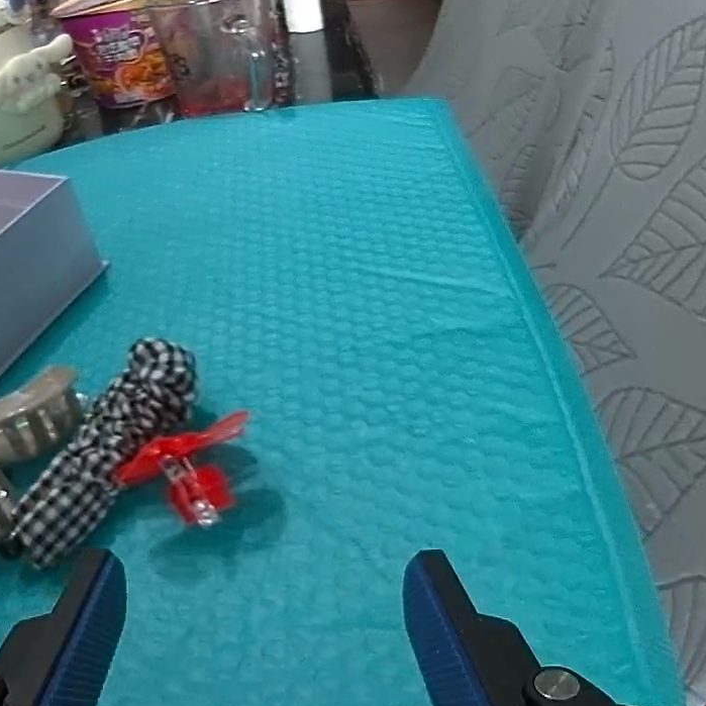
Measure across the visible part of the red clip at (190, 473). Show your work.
Actual size: about 3.1 cm
Endpoints: (178, 434), (208, 525)
Size in the image = sqrt((208 - 178)^2 + (525 - 434)^2) = 96 px
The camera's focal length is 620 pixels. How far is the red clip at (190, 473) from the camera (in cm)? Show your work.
Depth = focal length * actual size / size in the image = 620 * 3.1 / 96 = 20.0 cm
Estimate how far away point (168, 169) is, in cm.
36.4
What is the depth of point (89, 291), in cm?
31.2
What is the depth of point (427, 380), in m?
0.225
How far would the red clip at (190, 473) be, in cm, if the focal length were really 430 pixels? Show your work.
Depth = focal length * actual size / size in the image = 430 * 3.1 / 96 = 13.9 cm
